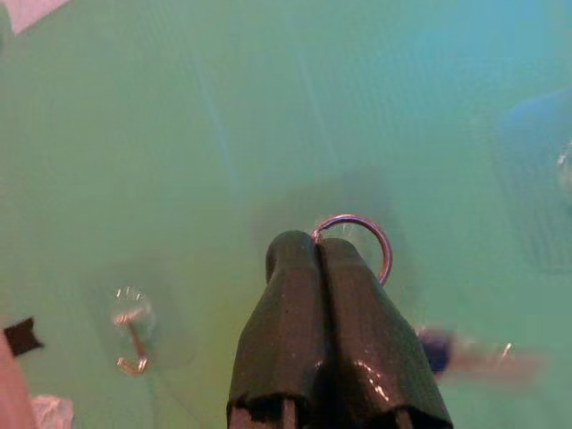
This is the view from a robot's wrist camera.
What's the range from the camera to the surface at x=411, y=195? Report lengths in inches.
Around 4.9 inches.

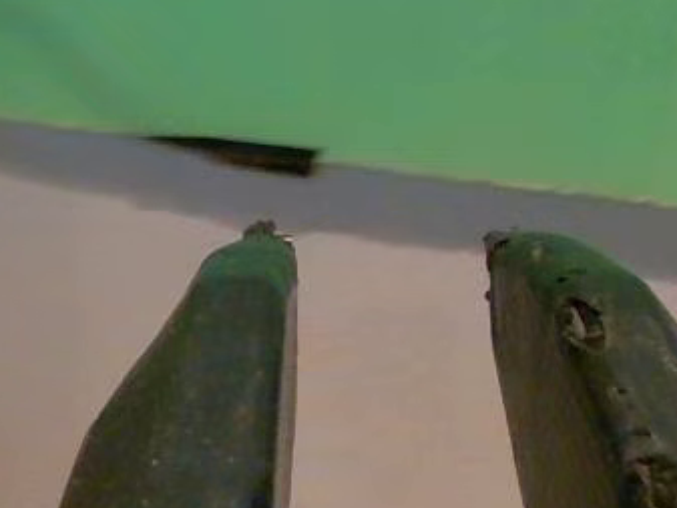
What's the range from the camera to the surface at x=211, y=65? Report lengths in inches.
Around 13.1 inches.

